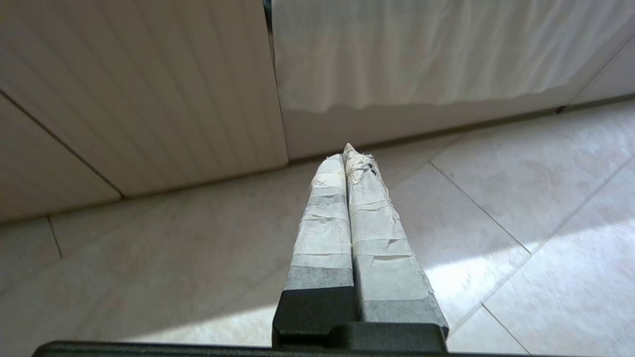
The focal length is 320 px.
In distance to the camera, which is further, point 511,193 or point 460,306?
point 511,193

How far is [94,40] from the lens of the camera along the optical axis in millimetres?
454

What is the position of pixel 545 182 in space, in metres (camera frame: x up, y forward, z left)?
(-0.007, 0.876, -0.630)

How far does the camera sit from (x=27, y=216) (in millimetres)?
789

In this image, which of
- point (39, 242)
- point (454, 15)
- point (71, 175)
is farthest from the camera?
point (39, 242)

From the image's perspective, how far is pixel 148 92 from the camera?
55.5 centimetres

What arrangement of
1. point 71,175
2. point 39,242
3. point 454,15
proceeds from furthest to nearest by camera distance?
point 39,242 > point 71,175 > point 454,15

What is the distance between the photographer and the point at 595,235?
2.595ft

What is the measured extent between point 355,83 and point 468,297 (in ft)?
1.778

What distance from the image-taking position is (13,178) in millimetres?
659

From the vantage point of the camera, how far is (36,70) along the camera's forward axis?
474 millimetres

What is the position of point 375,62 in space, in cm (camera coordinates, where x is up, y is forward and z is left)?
(23.3, 63.2, -11.2)

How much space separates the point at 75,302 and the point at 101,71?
55.6cm

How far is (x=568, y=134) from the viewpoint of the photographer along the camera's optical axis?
963 mm

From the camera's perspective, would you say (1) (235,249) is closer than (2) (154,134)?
No

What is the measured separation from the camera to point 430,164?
35.71 inches

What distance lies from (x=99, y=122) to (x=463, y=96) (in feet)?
2.591

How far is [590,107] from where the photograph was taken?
101.0 centimetres

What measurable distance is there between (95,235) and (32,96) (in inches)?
16.81

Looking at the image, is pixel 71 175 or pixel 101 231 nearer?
pixel 71 175

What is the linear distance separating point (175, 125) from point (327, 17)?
36.1 centimetres

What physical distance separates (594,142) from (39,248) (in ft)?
5.138

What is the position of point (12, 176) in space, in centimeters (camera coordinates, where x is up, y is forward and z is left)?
(0.7, 65.6, 63.9)
